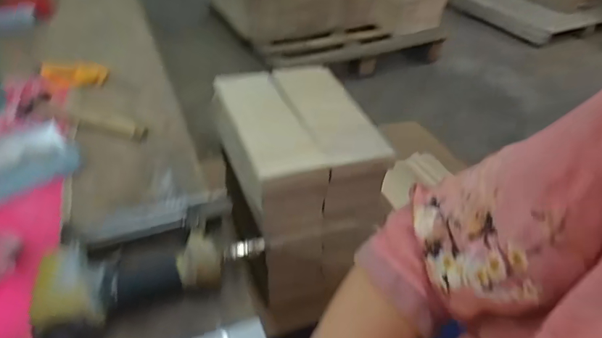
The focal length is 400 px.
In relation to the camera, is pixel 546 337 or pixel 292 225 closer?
pixel 546 337

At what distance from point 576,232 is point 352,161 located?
37.6cm

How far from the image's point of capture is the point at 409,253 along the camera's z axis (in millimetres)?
319

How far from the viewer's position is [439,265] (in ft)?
0.97

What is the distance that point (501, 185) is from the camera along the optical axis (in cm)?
26.6

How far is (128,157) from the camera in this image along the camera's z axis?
0.63 metres

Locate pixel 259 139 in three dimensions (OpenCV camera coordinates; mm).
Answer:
(-60, -42, 571)

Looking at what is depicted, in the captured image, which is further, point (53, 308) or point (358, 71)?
point (358, 71)

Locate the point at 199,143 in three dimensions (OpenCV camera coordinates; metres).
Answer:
(-0.336, -0.084, 1.323)

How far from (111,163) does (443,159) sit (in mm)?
985

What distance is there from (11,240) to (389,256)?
1.505 feet

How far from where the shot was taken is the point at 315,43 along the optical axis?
224.8 centimetres

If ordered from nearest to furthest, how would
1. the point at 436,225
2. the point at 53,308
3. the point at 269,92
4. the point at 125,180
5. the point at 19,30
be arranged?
the point at 436,225 < the point at 53,308 < the point at 125,180 < the point at 269,92 < the point at 19,30

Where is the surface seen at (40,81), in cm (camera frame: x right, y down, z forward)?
(-52.7, -17.7, 78.5)

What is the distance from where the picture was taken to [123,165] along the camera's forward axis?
0.62 m

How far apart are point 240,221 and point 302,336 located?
23.6 cm

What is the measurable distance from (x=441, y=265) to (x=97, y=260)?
1.250 ft

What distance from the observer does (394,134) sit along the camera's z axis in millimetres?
1255

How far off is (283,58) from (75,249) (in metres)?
1.82

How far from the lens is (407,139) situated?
4.134ft

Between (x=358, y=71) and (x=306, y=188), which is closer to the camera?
(x=306, y=188)

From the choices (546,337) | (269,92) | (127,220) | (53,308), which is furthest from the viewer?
(269,92)

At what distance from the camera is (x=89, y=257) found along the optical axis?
18.48 inches
